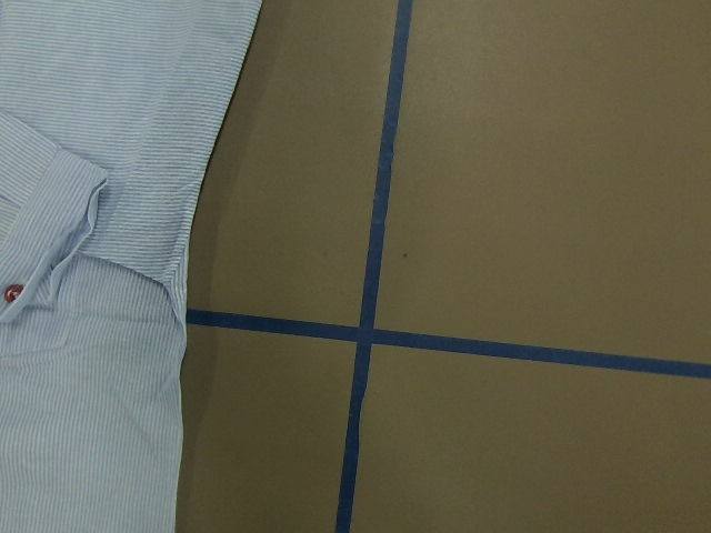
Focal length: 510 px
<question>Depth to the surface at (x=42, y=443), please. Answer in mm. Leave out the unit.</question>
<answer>331</answer>
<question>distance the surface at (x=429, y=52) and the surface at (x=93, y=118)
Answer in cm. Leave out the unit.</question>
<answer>23.1</answer>
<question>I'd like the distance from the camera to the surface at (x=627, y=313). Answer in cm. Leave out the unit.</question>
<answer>35.4</answer>
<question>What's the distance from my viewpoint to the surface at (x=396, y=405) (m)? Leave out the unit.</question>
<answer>0.345</answer>
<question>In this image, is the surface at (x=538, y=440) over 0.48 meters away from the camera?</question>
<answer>no</answer>
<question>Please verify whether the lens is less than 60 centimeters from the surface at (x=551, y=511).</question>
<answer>yes</answer>
